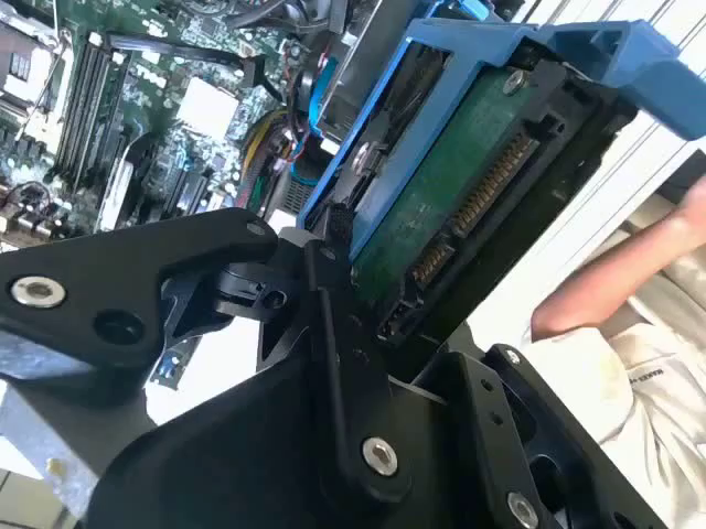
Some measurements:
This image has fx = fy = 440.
### I'm checking: the disk located at x=463, y=187 further than 0.13 meters from the camera? Answer yes or no.
No.

### is the camera less than 0.21 meters away from the point at x=319, y=292
Answer yes or no.
Yes.

### How long would a straight line from the point at x=694, y=356 to the disk located at x=463, y=187 be (meters)? Tell me briefly.
Looks like 0.664 meters.

### Can you tell how far the point at x=285, y=169 is from the camera (meters)? Tell me briefly.
The depth is 0.381 meters.

### Please tell me the depth of the point at x=694, y=356 as seen from the camera. [meters] Tell me briefly.
The camera is 0.581 meters from the point at x=694, y=356.

### Report the depth value at the point at x=293, y=390. [meters] Tell me briefly.
Approximately 0.076 meters.

### How far does the point at x=439, y=97 lie from the point of view of this shot (meters)? Tell me briefly.
Estimated at 0.125 meters.

